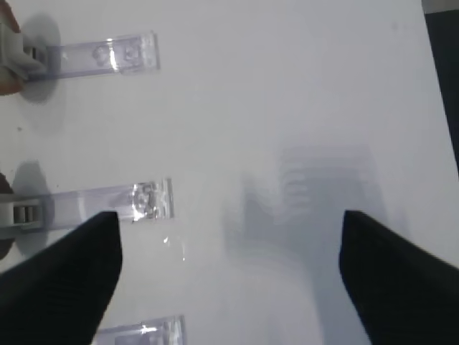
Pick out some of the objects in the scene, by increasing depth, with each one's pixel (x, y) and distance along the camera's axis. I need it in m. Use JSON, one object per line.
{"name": "white plastic clip", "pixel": [18, 54], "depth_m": 0.304}
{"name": "clear plastic strip", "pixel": [137, 202], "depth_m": 0.326}
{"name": "clear plastic strip", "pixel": [138, 53], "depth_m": 0.345}

